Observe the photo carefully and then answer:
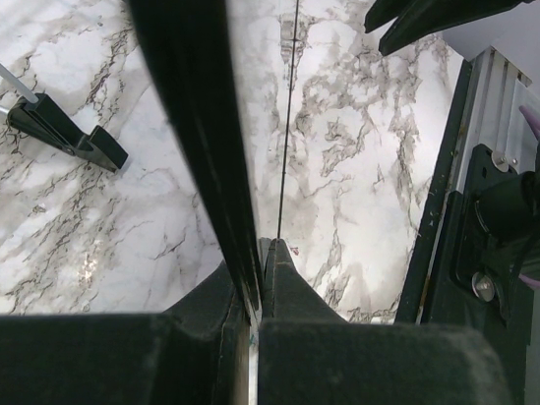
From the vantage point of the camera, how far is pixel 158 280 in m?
0.261

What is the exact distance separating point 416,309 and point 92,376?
361 mm

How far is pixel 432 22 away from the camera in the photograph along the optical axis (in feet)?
0.681

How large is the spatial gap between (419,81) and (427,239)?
0.214 meters

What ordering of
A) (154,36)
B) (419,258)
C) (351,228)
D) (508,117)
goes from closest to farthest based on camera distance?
(154,36) → (351,228) → (419,258) → (508,117)

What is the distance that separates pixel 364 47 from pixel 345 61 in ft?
0.145

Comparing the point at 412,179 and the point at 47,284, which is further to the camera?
the point at 412,179

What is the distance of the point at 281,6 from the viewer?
0.416 metres

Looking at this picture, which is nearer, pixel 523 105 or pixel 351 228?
pixel 351 228

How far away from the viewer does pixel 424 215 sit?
1.299 ft

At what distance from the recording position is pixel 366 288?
0.330 metres

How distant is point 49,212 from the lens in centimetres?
24.8

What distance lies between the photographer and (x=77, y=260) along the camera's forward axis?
0.804 feet

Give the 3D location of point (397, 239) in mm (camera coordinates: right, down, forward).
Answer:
(122, 35, 366)

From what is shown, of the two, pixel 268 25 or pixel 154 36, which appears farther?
pixel 268 25

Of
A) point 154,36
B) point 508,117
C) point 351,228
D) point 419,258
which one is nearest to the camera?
point 154,36

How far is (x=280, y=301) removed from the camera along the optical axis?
85mm

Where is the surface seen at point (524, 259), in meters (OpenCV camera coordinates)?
(0.290, 0.065, 0.429)

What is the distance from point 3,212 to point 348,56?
0.366m

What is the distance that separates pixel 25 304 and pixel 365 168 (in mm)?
300

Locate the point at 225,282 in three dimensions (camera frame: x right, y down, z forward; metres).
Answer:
(-0.011, 0.020, 0.098)

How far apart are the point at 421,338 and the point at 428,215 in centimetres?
39.8

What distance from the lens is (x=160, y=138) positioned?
0.300 meters
